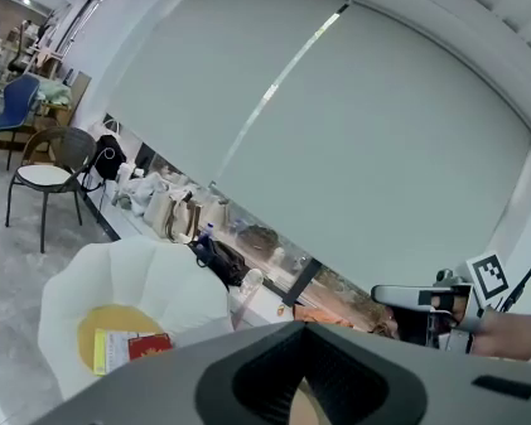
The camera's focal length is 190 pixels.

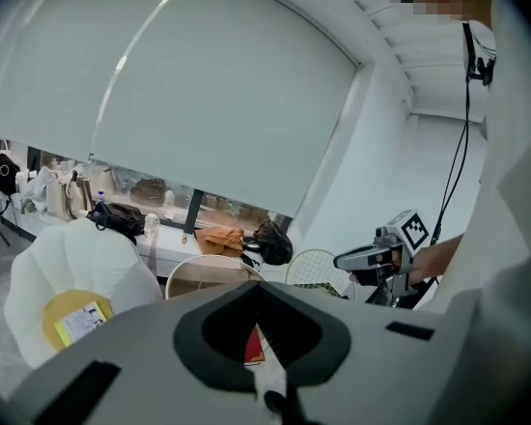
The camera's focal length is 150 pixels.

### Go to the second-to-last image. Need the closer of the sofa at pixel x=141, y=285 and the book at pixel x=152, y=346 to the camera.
the book

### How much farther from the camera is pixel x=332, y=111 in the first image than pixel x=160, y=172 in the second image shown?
0.233 m

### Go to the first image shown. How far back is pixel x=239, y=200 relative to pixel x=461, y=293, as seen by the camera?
1.075 m

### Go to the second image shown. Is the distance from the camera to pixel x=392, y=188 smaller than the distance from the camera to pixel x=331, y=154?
yes

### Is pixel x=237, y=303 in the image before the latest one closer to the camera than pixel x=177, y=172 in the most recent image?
no

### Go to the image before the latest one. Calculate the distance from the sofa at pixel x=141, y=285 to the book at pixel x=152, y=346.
0.313 m

